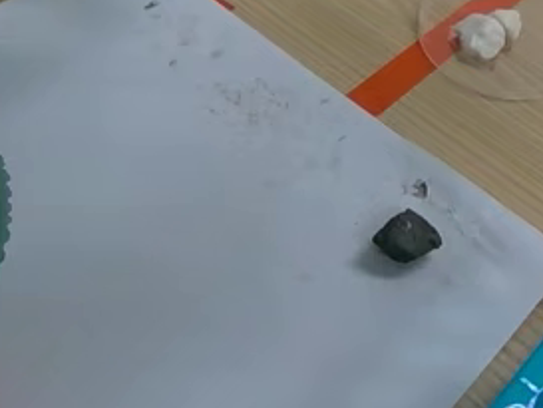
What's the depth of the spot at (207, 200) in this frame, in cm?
34.8 cm or so.
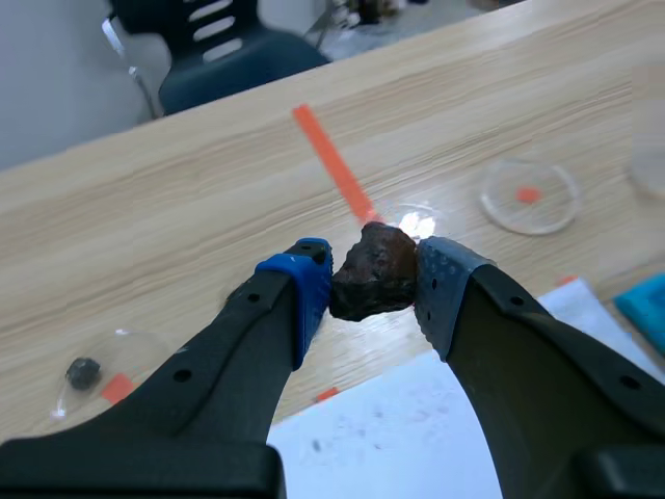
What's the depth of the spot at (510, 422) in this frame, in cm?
9.5 cm or so.
